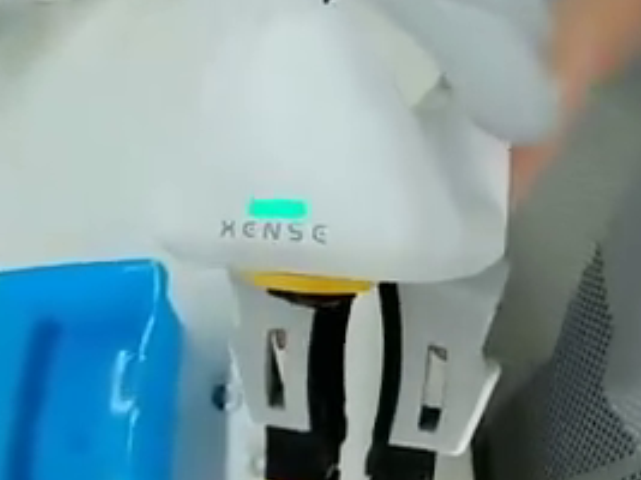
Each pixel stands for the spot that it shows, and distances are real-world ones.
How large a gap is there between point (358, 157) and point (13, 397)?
0.280 m

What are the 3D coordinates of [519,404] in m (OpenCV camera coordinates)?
(0.114, 0.094, 0.264)

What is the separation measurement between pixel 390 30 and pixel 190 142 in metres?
0.040

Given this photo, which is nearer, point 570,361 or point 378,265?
point 378,265

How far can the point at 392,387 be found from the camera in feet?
0.484

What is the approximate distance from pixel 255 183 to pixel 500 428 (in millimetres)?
242

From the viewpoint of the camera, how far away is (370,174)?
7.8 centimetres

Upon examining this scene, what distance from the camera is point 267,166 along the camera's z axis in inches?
3.17

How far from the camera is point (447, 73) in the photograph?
0.073 metres

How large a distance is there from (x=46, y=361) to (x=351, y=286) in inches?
10.38

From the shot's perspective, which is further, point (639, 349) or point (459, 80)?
point (639, 349)

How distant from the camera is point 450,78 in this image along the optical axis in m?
0.073

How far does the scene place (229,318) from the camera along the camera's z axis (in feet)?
0.967

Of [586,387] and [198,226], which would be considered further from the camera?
[586,387]

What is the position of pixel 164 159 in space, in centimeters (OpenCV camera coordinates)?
(-12.3, -6.4, 38.3)

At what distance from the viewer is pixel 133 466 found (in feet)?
0.631

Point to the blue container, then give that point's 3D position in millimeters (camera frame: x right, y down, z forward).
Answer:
(54,421), at (-157, 103, 253)

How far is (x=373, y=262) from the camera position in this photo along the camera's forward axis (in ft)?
0.260
